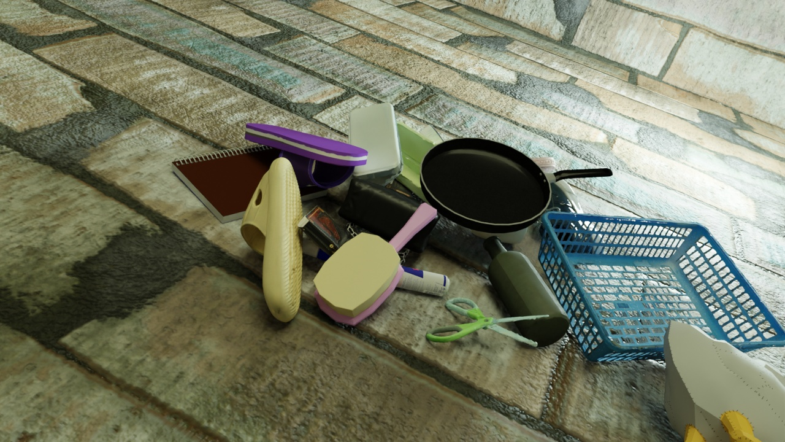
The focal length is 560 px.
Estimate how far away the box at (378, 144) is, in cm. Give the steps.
Opposite edges: (373, 105), (383, 185)
True span across the line of sight ~ 15.2 cm
Span in pixels = sqrt((383 - 373)**2 + (185 - 105)**2) = 81 px
Distance from the camera = focal length * true span / span in pixels = 560 * 15.2 / 81 = 105.1 cm
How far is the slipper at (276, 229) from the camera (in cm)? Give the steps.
Opposite edges: (281, 156), (279, 320)
True span across the line of sight ~ 22.6 cm
Span in pixels = sqrt((281 - 279)**2 + (320 - 156)**2) = 164 px
Distance from the camera = focal length * true span / span in pixels = 560 * 22.6 / 164 = 77.2 cm
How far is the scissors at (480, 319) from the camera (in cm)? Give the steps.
Opposite edges: (426, 337), (537, 342)
True span across the line of sight ~ 15.5 cm
Span in pixels = sqrt((537 - 426)**2 + (342 - 337)**2) = 111 px
Distance from the camera = focal length * true span / span in pixels = 560 * 15.5 / 111 = 78.2 cm
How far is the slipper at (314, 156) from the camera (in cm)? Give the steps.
Opposite edges: (244, 133), (365, 164)
True span across the line of sight ~ 21.7 cm
Span in pixels = sqrt((365 - 244)**2 + (164 - 133)**2) = 125 px
Distance from the camera = focal length * true span / span in pixels = 560 * 21.7 / 125 = 97.2 cm
